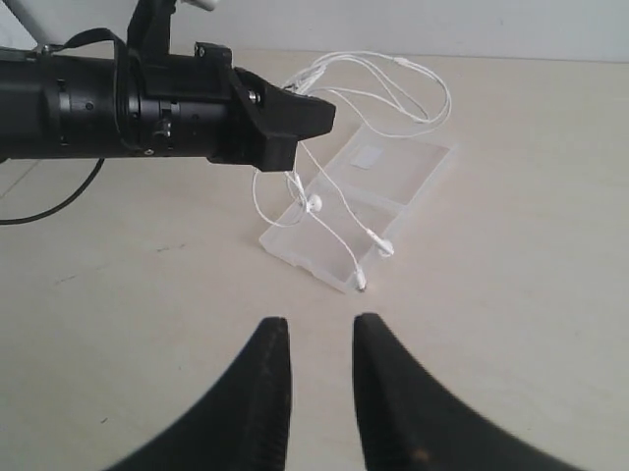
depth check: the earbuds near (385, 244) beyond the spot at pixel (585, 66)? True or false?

False

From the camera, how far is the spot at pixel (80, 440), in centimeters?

From the lens, the spot at pixel (80, 440) is about 41.5 cm away.

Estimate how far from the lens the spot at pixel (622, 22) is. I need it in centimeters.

From where the picture was taken, the spot at pixel (622, 22) is about 46.4 cm away.

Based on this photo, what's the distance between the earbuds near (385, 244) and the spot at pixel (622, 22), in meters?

The earbuds near (385, 244) and the spot at pixel (622, 22) sit about 0.312 m from each other.

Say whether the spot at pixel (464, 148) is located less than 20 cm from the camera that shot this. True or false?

False

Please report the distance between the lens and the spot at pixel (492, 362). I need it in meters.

The z-distance from the camera to the spot at pixel (492, 362) is 0.345 m.

